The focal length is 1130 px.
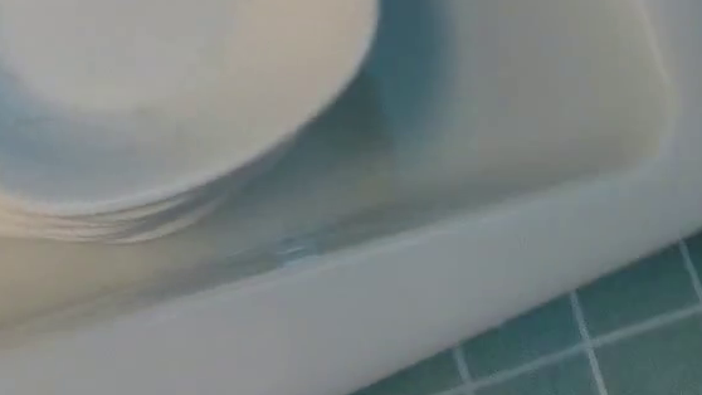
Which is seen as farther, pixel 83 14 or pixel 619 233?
pixel 83 14

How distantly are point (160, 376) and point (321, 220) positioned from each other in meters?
0.165

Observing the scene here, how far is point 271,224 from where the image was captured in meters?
0.370

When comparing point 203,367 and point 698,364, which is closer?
point 203,367

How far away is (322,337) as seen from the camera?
22.2 centimetres

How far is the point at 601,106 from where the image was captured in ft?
0.928

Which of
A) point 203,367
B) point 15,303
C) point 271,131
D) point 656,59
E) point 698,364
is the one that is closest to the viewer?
point 203,367

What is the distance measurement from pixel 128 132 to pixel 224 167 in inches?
1.11

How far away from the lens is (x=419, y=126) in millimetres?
377

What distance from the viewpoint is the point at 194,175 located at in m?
0.291

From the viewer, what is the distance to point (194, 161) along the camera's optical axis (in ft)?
0.969

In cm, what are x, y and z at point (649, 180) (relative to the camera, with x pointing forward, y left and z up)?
(24.6, -6.5, 0.4)

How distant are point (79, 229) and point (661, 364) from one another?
0.683 ft

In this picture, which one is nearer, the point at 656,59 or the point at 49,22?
the point at 656,59

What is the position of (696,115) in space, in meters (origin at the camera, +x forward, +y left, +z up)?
(0.252, -0.078, 0.019)

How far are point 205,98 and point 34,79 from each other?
0.044m

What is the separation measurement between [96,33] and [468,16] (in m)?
0.107

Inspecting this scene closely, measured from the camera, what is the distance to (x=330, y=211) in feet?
1.233

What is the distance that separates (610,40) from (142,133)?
0.123m

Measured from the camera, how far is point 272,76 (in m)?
0.307

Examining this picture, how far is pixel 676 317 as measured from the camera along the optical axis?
1.317 feet

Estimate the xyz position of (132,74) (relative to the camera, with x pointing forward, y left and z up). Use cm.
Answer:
(30.6, 5.8, 3.3)

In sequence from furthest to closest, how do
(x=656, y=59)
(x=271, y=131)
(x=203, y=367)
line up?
(x=271, y=131) → (x=656, y=59) → (x=203, y=367)
